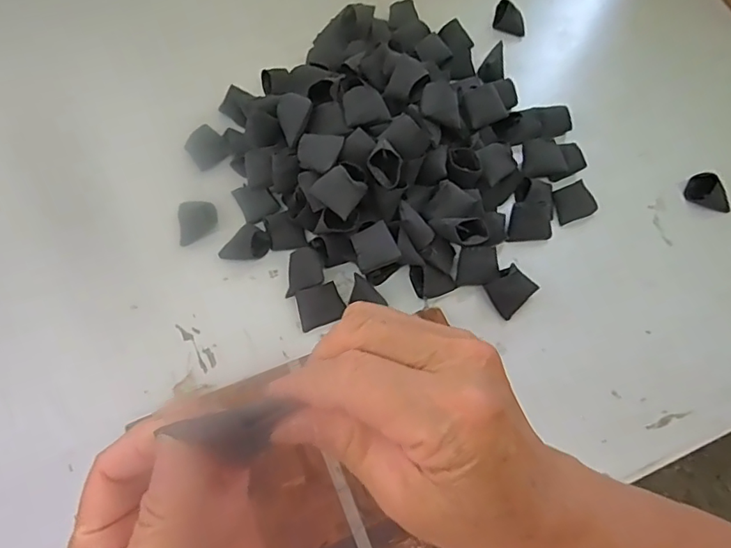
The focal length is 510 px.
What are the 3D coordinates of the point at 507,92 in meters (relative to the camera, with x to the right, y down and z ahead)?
(0.155, -0.200, 0.577)

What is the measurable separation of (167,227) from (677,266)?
488mm

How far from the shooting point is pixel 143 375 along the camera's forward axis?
1.342ft

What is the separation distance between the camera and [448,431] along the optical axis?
14.9 cm

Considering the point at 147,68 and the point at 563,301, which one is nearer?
the point at 563,301

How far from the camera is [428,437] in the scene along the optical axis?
0.15 metres

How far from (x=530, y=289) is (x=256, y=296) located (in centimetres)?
24.7

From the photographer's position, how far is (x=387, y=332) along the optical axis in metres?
0.17

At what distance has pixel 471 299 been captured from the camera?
460 millimetres

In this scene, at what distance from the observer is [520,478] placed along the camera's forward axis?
0.17 m

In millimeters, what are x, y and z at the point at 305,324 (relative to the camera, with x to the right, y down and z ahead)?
(-52, 44, 440)

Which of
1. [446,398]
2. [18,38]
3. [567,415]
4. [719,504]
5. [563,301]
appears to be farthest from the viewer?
[719,504]

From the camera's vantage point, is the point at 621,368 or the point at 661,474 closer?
the point at 621,368

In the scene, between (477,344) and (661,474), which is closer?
(477,344)

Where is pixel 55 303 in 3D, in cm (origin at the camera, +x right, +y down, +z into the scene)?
(-27.1, 2.5, 42.6)

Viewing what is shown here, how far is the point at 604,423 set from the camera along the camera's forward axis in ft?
1.41

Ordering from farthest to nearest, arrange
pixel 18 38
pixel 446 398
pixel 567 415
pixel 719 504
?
pixel 719 504, pixel 18 38, pixel 567 415, pixel 446 398

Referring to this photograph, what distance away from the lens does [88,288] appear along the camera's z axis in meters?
0.44

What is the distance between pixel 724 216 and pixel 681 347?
6.44 inches

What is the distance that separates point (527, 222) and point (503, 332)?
11.3 centimetres

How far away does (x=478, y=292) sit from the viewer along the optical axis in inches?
18.19

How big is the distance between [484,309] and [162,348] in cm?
28.1

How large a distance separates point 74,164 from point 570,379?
20.67 inches
